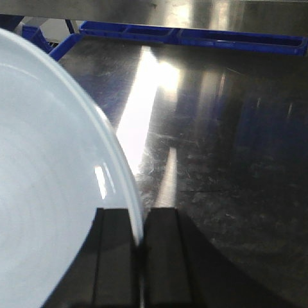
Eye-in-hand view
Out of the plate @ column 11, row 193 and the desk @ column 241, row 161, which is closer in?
the plate

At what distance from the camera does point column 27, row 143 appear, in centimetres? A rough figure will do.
16 cm

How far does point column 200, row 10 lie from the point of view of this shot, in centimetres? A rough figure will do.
48 cm

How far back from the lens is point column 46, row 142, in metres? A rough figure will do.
0.15 m

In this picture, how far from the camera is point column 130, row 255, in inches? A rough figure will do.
3 in

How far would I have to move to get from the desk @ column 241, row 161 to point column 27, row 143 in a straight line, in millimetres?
328 mm

